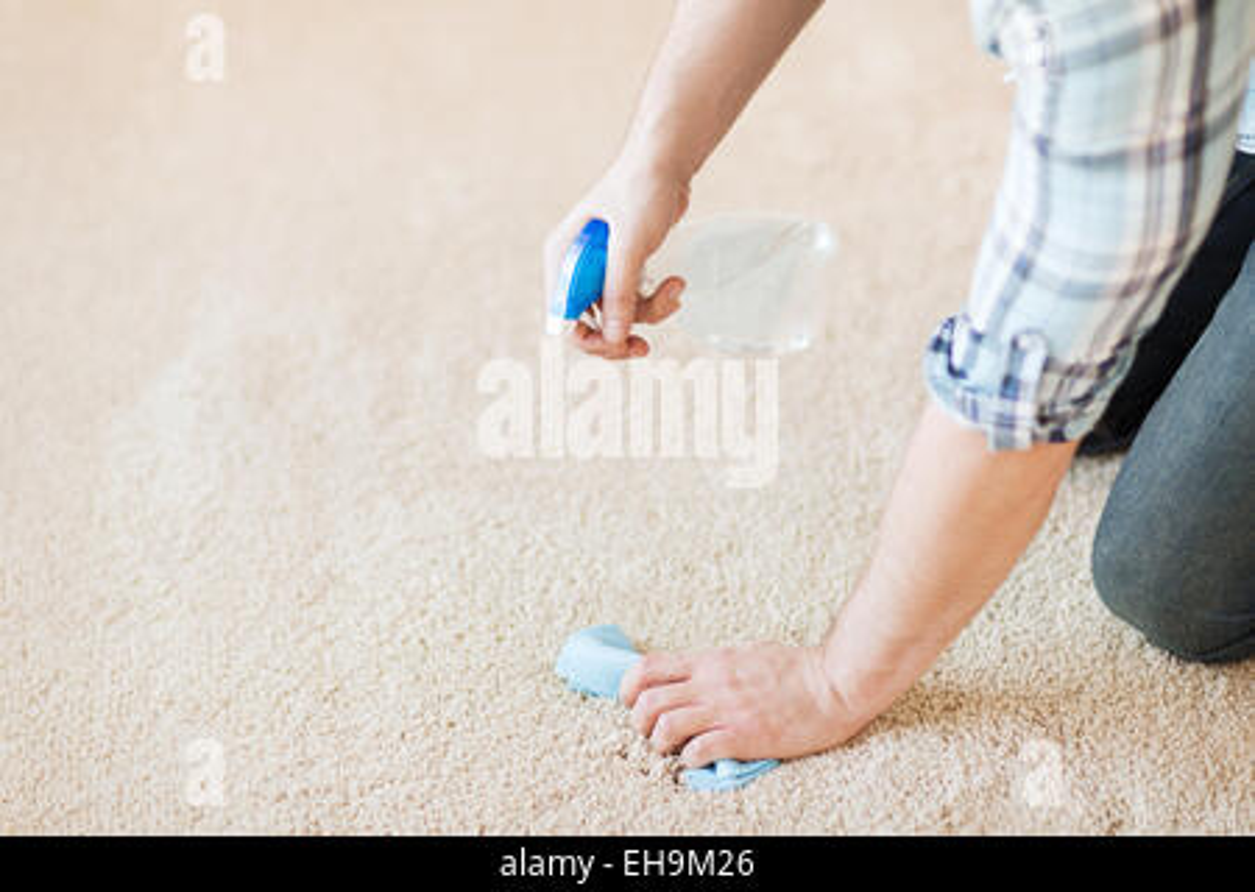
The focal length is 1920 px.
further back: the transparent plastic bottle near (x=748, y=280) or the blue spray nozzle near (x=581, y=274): the transparent plastic bottle
